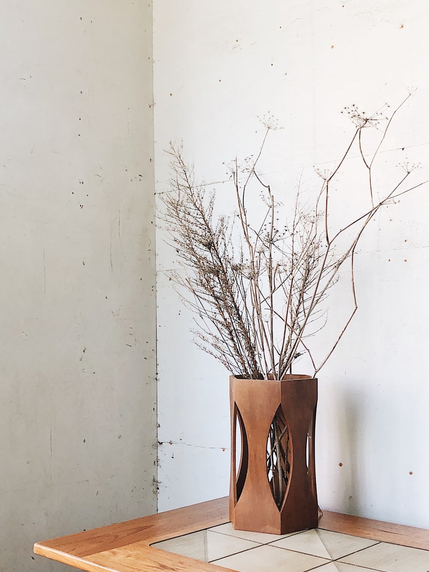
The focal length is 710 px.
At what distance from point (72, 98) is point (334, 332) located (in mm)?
1411

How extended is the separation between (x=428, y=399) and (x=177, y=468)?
1209 mm

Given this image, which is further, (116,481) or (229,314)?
(116,481)

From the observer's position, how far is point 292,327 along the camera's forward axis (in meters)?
2.13

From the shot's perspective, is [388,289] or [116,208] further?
[116,208]

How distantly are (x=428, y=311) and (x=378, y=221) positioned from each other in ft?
1.15

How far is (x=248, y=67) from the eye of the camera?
2.80 meters

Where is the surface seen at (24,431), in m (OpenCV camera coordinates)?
(-0.70, 0.54, 2.62)

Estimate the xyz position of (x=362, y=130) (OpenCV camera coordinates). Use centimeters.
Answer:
(50, -53, 242)

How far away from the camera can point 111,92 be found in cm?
302

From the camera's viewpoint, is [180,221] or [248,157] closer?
[180,221]

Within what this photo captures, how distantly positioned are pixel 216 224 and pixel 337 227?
566 mm

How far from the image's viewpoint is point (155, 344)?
10.1ft

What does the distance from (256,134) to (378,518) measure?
1.48 meters

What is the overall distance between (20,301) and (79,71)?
98cm

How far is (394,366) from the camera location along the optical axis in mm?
2277

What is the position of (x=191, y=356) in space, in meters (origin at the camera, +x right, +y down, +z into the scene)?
(-0.09, 0.29, 2.93)

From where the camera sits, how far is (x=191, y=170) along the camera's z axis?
2.99 m

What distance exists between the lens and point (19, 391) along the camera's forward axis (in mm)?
2620

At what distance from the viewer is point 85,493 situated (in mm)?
2785

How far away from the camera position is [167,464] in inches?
118
